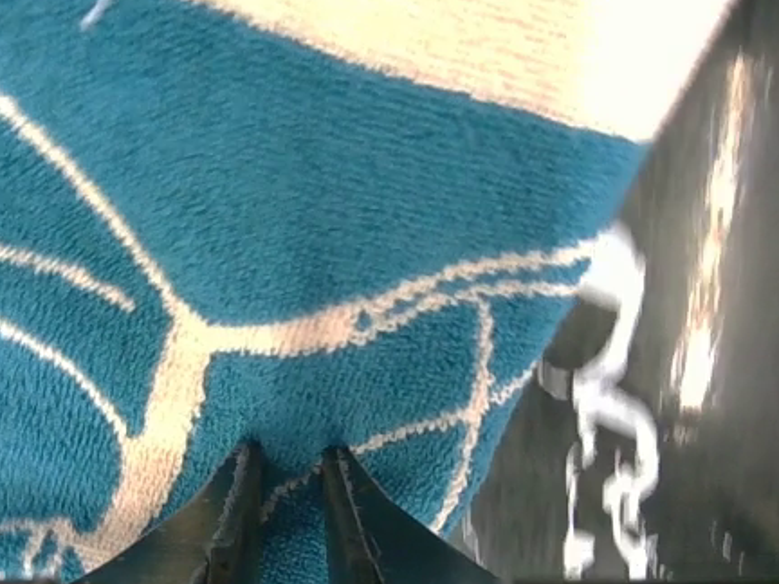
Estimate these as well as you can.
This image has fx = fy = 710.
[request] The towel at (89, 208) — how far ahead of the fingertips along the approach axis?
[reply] 2.3 centimeters
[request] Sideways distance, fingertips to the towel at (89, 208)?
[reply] 3.6 centimeters left
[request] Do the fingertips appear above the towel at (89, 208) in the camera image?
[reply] no
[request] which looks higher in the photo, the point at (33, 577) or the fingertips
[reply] the fingertips
